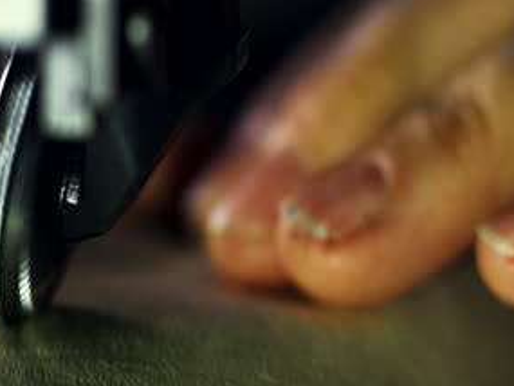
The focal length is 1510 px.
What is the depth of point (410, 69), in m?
0.237
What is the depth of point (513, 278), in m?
0.186
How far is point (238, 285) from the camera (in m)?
0.210
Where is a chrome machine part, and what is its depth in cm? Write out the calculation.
Position in the image: (17, 208)
Edge pixels: (9, 321), (27, 56)
Size in pixels = √((27 − 9)² + (321 − 56)²) = 266 px
Actual size ≈ 2.9 cm
Depth = focal length × actual size ÷ size in pixels = 1510 × 2.9 ÷ 266 = 16.5 cm
